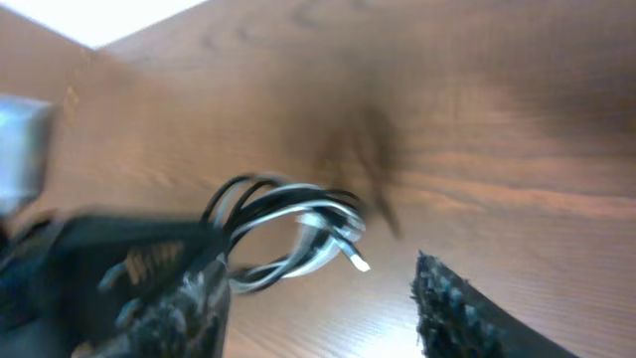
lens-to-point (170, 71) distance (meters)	0.60
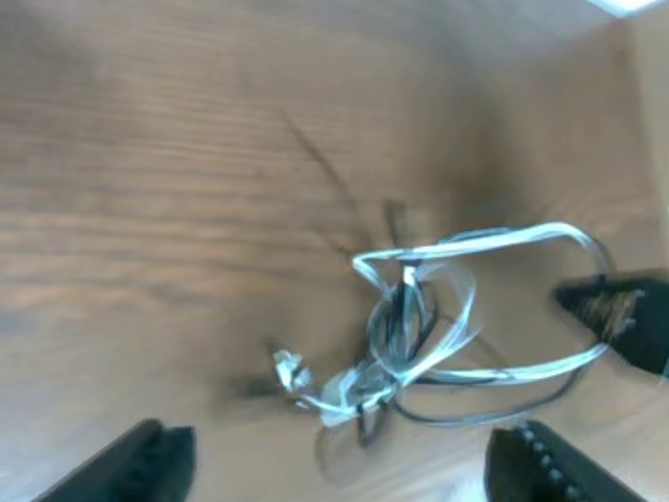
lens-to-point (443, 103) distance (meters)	0.52
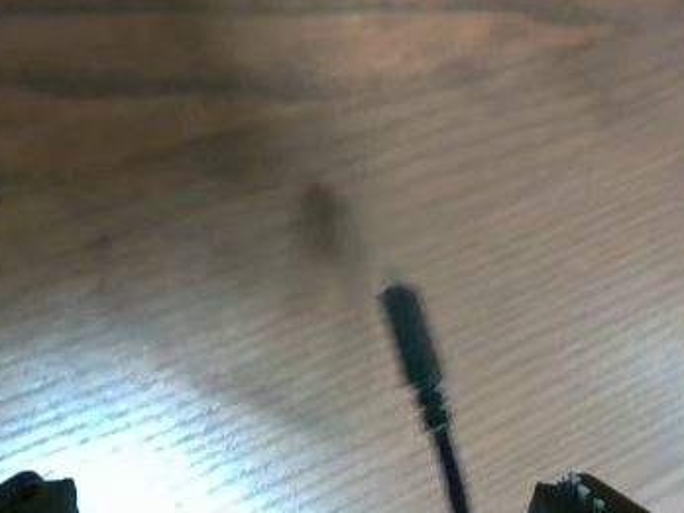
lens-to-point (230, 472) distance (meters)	0.16
